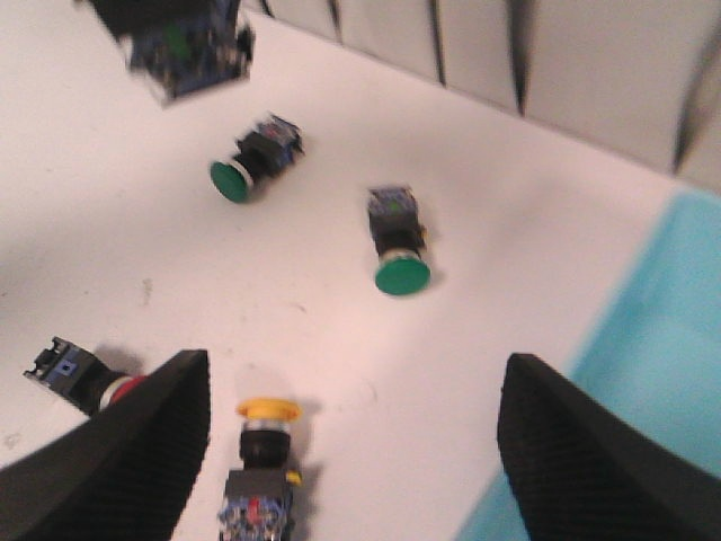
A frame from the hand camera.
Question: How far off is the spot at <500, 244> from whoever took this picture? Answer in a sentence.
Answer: Seen from the camera, the spot at <500, 244> lies at a depth of 41.8 centimetres.

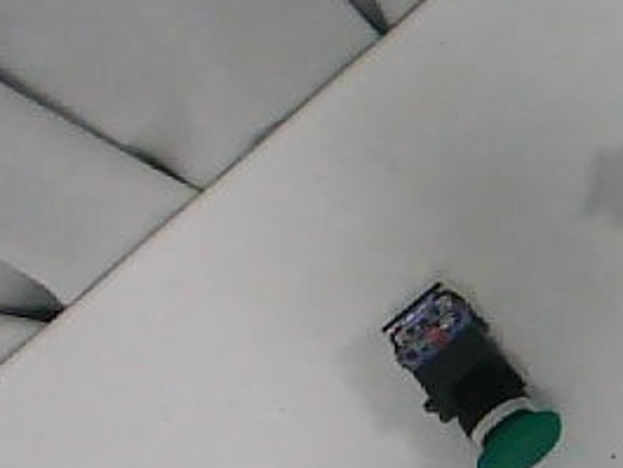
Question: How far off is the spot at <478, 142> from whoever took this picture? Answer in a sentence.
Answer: Seen from the camera, the spot at <478, 142> lies at a depth of 51.4 centimetres.

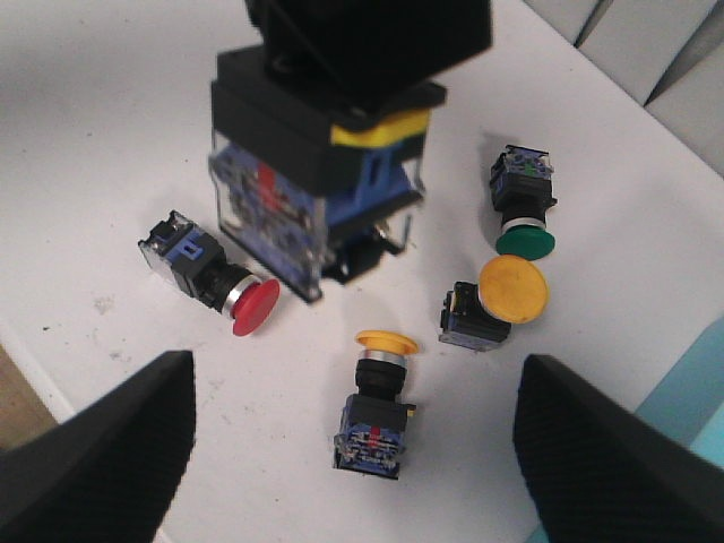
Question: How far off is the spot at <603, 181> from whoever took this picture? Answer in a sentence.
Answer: Seen from the camera, the spot at <603, 181> lies at a depth of 44.6 centimetres.

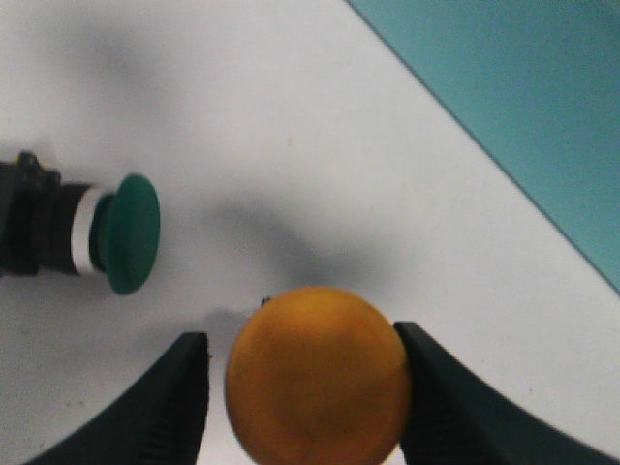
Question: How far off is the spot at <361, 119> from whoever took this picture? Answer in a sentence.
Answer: Seen from the camera, the spot at <361, 119> lies at a depth of 19.9 centimetres.

